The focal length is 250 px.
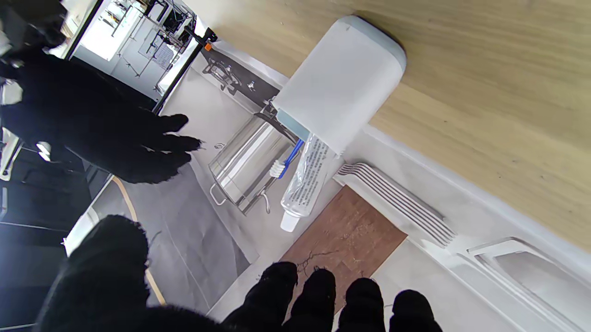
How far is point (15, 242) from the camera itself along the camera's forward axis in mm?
2643

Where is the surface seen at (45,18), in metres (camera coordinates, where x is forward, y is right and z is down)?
(0.199, -0.198, -0.127)

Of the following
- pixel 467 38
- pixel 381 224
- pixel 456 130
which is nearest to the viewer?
pixel 467 38

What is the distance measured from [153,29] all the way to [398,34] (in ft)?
17.621

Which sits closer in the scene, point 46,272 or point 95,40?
point 46,272

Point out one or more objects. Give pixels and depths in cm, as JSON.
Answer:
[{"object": "cup", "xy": [339, 83], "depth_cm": 24.2}]

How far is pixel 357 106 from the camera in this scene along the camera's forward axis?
24.4cm

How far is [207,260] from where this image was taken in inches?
28.69

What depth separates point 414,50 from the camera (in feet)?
0.749

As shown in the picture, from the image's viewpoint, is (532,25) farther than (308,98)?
No

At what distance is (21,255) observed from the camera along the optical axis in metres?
2.610

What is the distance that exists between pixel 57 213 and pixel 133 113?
4027 mm

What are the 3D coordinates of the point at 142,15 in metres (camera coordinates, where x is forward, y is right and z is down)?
(4.211, -2.482, -2.710)

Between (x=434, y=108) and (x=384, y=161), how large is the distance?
231 millimetres

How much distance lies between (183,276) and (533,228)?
31.92 inches

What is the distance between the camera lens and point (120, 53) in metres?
4.342

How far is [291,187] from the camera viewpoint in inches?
9.96

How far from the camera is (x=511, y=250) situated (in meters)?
0.392
